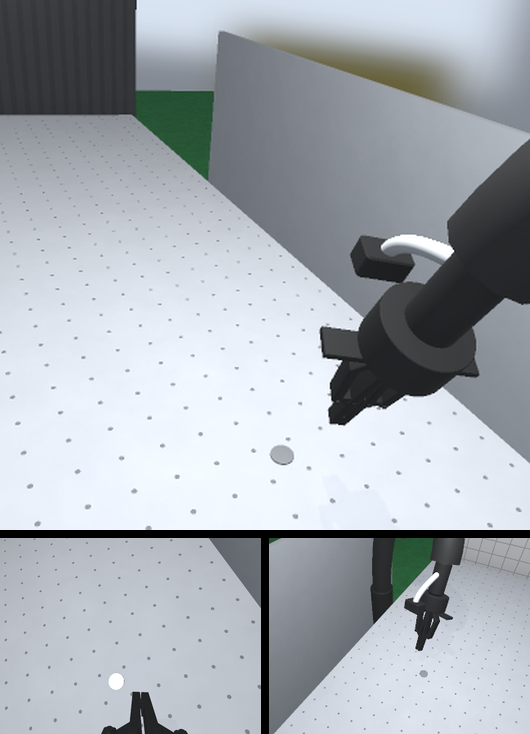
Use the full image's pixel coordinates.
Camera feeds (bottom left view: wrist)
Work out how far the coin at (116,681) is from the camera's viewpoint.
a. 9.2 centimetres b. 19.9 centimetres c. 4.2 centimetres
b
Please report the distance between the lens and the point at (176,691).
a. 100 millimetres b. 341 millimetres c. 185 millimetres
c
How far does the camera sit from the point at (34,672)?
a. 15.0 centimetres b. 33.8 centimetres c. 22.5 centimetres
c
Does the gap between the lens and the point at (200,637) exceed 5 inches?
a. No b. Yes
b
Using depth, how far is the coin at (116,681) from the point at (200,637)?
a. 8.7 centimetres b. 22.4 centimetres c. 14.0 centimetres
c
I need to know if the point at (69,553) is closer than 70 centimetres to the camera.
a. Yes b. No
a
